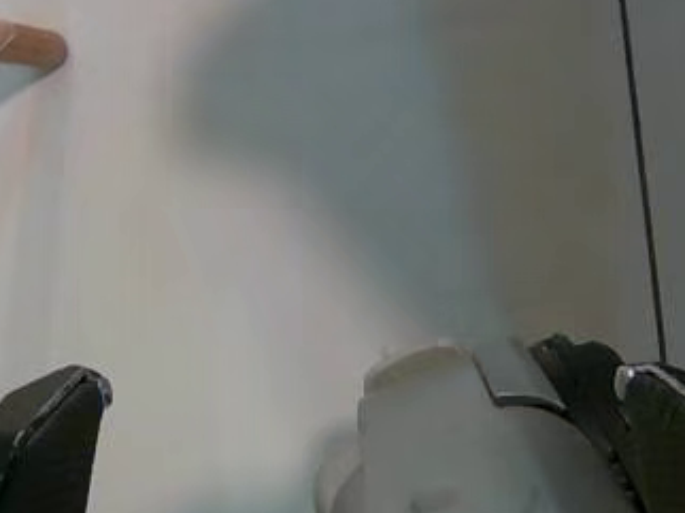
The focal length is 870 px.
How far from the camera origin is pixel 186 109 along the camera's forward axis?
51.5cm

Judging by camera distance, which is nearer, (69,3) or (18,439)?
(18,439)

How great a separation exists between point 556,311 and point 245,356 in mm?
176

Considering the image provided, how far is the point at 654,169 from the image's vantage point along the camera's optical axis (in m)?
0.462

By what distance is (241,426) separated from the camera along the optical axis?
0.498 metres

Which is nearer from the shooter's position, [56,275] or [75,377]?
[75,377]

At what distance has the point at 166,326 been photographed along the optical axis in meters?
0.510

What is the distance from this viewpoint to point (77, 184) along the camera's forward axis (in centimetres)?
52.5

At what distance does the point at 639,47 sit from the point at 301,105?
18.5cm

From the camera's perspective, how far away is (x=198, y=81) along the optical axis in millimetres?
515

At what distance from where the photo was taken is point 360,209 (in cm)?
49.2

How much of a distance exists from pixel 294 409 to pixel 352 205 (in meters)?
0.121

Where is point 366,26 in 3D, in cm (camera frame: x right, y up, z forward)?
(1.3, 12.9, 49.9)

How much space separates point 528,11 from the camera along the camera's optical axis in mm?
483

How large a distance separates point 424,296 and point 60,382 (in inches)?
15.27

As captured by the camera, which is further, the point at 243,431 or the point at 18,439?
the point at 243,431

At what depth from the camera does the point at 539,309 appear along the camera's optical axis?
470mm

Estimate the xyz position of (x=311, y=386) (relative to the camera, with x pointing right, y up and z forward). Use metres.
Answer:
(-0.018, -0.074, 0.492)

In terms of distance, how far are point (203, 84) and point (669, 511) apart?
455 millimetres

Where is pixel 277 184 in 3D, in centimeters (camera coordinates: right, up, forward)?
(-3.8, 4.1, 50.2)

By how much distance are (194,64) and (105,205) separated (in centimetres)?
9.9
